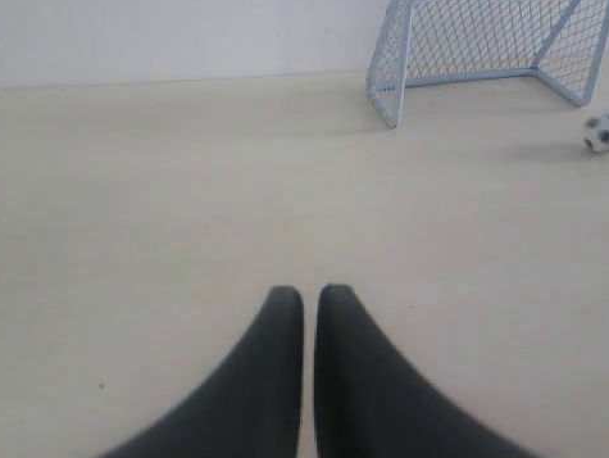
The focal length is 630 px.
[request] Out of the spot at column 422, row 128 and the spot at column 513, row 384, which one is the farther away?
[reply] Out of the spot at column 422, row 128 and the spot at column 513, row 384, the one further from the camera is the spot at column 422, row 128.
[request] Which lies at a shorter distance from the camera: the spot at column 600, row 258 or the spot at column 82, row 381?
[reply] In this photo, of the spot at column 600, row 258 and the spot at column 82, row 381, the one closer to the camera is the spot at column 82, row 381.
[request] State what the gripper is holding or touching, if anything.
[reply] nothing
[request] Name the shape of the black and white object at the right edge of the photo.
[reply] round, like a sphere
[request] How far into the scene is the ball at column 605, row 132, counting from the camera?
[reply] The ball at column 605, row 132 lies at roughly 0.518 m from the camera.
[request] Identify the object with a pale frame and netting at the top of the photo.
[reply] a soccer goal
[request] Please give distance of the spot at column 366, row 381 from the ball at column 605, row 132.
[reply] Taking depth into account, the spot at column 366, row 381 and the ball at column 605, row 132 are 0.503 m apart.
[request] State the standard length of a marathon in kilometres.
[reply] about 42.2 kilometres
